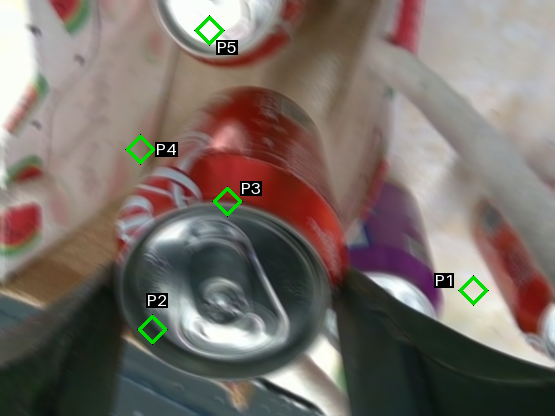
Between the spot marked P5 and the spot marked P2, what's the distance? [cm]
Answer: 12.1
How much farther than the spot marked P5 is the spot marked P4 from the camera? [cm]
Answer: 12.7
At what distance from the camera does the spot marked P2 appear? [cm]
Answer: 12.5
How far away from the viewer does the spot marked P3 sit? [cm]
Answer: 10.8
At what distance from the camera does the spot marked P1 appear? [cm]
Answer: 34.0
